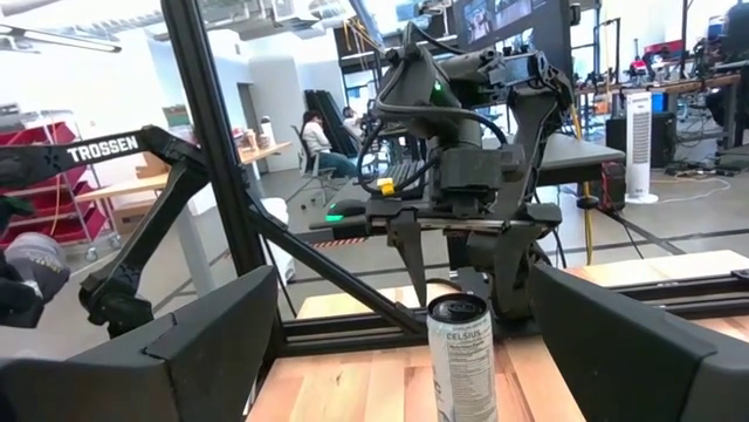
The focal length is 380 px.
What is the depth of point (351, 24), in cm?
456.1
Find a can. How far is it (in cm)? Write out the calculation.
Position in the image: (459, 317)
Edge pixels: (432, 360), (493, 356)
Size in pixels = √((493 − 432)² + (360 − 356)²) = 61 px
True size ≈ 5.3 cm
Distance = focal length × true size / size in pixels = 380 × 5.3 / 61 = 33.0 cm
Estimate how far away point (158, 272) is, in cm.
333.2
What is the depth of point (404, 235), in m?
0.348
